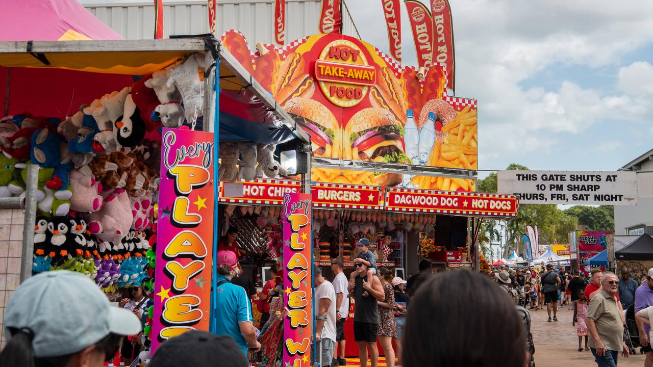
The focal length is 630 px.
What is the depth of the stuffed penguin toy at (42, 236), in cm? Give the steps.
Edges: (43, 216), (40, 255)
Physical size ≈ 35.9 cm
Apparent size = sqrt((43 - 40)^2 + (255 - 216)^2) = 39 px
Depth = focal length * physical size / apparent size = 630 * 35.9 / 39 = 579.9 cm
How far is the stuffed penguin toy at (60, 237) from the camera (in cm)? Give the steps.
Edges: (60, 217), (57, 256)
Physical size ≈ 36.9 cm
Apparent size = sqrt((60 - 57)^2 + (256 - 217)^2) = 39 px
Depth = focal length * physical size / apparent size = 630 * 36.9 / 39 = 596.1 cm
